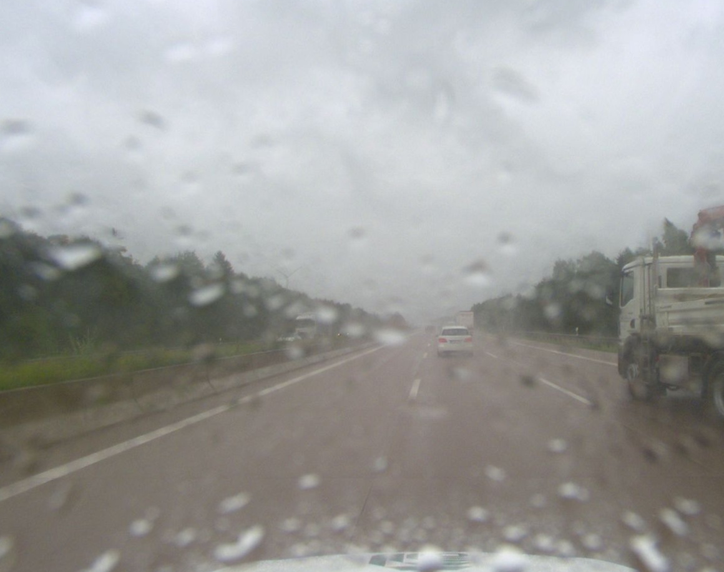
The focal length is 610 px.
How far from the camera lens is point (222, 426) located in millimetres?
9472

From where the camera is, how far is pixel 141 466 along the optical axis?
6.95m

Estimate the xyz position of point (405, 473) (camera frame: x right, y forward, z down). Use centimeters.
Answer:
(49, 627, 196)

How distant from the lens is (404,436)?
27.9ft

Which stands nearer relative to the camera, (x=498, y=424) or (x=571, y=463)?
(x=571, y=463)

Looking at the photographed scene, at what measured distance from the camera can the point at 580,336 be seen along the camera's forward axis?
42636 mm

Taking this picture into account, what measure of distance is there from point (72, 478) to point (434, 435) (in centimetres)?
432

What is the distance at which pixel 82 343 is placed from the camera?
10.4 meters

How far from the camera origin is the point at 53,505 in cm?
542

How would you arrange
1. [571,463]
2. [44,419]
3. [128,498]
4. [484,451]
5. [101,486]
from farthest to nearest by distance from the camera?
[44,419]
[484,451]
[571,463]
[101,486]
[128,498]

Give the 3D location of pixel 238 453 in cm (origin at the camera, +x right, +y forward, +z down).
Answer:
(-146, 739, 201)

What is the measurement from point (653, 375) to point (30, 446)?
9.23 metres

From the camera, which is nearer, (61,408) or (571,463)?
(571,463)

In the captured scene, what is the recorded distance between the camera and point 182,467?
6.72 metres

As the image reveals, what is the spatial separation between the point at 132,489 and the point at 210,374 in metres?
8.61

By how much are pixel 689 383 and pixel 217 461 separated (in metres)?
7.43

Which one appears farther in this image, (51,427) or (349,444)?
(51,427)

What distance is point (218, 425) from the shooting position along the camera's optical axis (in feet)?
31.5

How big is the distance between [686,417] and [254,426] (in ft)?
22.9

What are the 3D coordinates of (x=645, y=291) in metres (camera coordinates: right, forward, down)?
(5.42, 11.06, 0.11)

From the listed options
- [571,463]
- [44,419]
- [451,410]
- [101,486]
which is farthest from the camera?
[451,410]

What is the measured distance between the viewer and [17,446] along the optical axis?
7647mm

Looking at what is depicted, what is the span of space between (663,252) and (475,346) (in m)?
17.3
